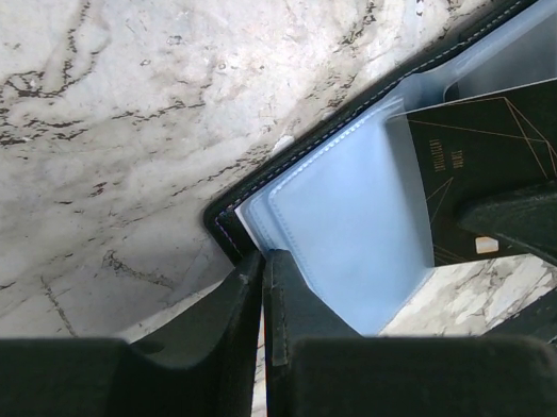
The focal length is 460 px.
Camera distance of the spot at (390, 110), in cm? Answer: Somewhere near 15.0 centimetres.
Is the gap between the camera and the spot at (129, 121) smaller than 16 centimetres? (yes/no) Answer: Yes
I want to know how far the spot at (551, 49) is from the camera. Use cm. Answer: 16.7 centimetres, roughly.
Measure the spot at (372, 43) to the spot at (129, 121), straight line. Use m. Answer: Just about 0.076 metres.
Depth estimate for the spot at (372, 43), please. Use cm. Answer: Roughly 13.8 centimetres.
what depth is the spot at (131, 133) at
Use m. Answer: Estimated at 0.112 metres.
